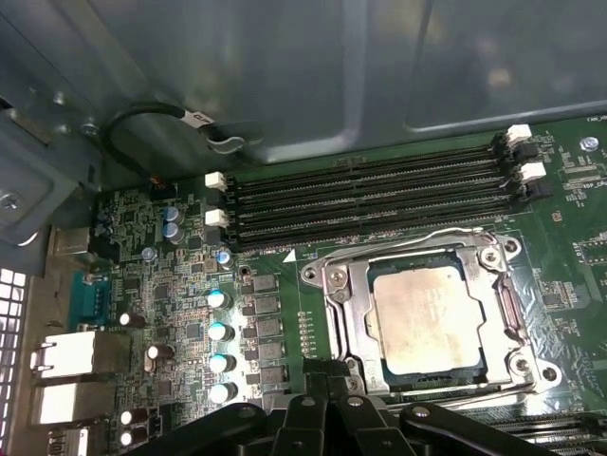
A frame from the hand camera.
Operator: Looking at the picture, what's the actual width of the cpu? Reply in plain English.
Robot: I'd estimate 5.0 centimetres.
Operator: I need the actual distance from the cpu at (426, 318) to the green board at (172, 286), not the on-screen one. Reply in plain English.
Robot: Approximately 12.3 centimetres.
